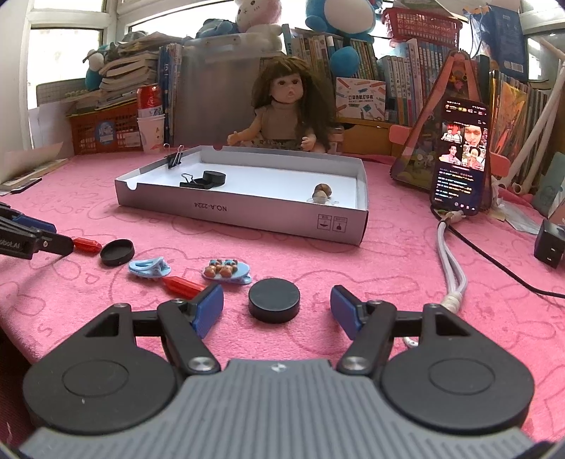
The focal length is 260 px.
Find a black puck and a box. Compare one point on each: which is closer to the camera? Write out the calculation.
Black puck: pixel (274, 298), depth ≈ 16.0 cm
Box: pixel (244, 215), depth ≈ 25.5 cm
Depths: 16.0 < 25.5
Closer: black puck
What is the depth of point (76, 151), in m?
0.710
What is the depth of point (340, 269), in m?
0.207
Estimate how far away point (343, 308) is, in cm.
11.7
